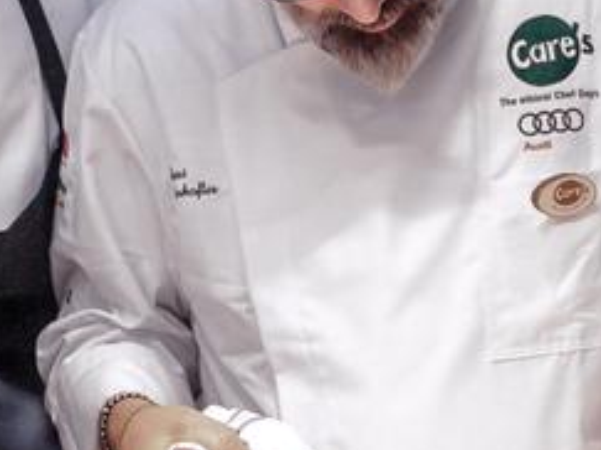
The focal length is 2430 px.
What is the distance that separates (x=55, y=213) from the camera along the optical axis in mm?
2684

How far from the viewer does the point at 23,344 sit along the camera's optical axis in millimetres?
2762

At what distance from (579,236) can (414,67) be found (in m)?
0.25

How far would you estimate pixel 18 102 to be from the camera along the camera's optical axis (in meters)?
2.81

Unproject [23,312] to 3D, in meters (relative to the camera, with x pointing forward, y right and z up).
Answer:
(2.75, -0.31, -0.10)

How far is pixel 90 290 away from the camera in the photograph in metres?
2.58

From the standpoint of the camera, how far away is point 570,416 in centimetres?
242

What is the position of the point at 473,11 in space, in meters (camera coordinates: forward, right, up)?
(2.53, 0.18, 0.22)

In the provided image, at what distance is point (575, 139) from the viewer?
8.06 feet

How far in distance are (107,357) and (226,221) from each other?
0.63 ft

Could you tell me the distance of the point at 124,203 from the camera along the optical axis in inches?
101

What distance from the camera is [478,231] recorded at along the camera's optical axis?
246cm

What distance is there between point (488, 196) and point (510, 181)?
0.03m

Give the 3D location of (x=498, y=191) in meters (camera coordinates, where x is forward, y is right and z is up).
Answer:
(2.47, 0.20, 0.03)

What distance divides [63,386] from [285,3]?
0.45 metres

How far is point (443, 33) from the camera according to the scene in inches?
99.3

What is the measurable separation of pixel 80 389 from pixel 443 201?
1.35 feet

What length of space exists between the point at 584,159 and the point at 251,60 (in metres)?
0.38
